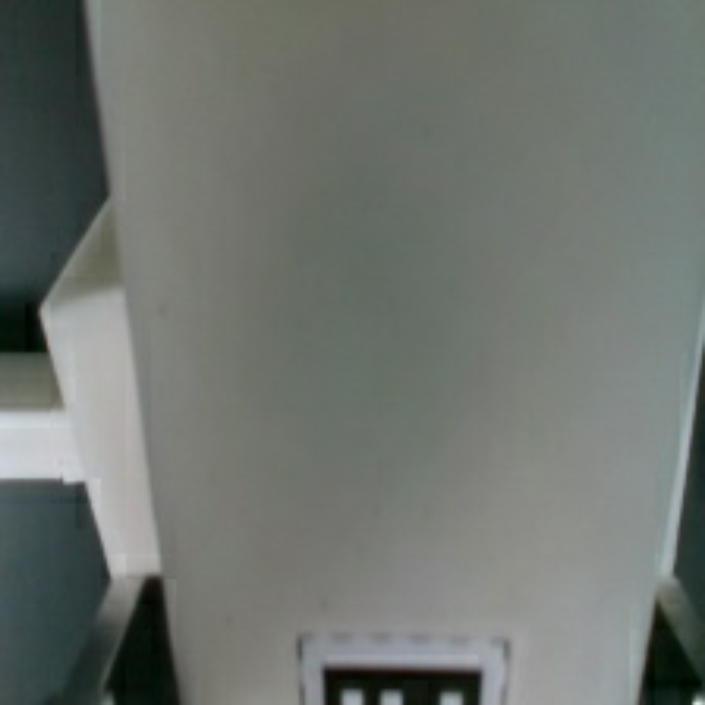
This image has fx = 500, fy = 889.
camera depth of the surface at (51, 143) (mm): 215
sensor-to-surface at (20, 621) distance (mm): 282
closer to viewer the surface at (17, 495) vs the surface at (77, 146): surface at (77, 146)
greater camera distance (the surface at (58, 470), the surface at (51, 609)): surface at (51, 609)
